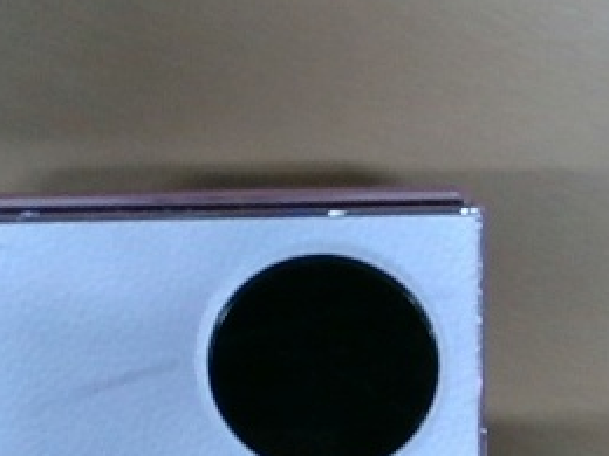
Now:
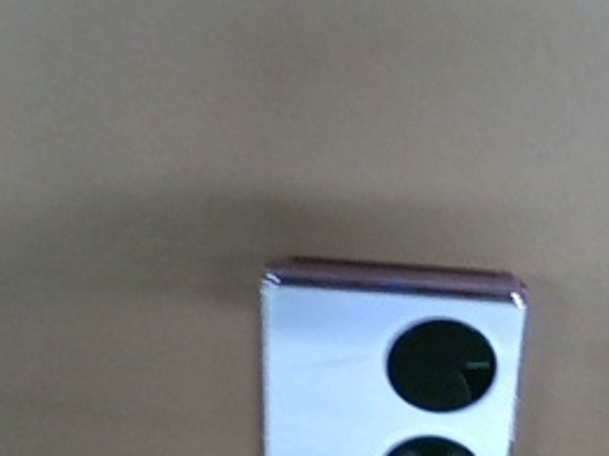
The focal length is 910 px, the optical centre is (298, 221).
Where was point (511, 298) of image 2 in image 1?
moved
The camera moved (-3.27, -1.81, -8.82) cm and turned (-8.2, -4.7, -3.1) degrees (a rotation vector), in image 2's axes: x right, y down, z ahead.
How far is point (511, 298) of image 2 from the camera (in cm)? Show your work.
Same point in image 1: it moved, so can't triangulate
Depth by eye: about 25.5 cm
